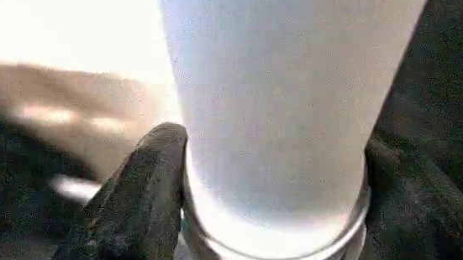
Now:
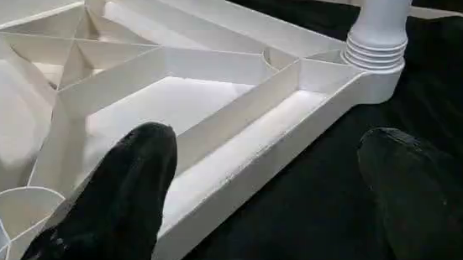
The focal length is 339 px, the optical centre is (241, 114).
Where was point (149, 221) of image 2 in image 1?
on the gripper
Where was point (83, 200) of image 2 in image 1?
on the gripper
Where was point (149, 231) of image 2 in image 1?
on the gripper
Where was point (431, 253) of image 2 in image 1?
on the gripper
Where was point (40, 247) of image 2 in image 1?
on the gripper
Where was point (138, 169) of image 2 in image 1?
on the gripper
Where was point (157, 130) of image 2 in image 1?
on the gripper
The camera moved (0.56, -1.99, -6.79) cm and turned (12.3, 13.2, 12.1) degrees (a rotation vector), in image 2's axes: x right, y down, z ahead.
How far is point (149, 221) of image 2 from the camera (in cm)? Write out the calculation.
In image 1: it moves with the camera, so can't triangulate
Depth by eye ≈ 7.5 cm
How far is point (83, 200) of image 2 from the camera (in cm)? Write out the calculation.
In image 1: it moves with the camera, so can't triangulate
Depth by eye ≈ 6.2 cm
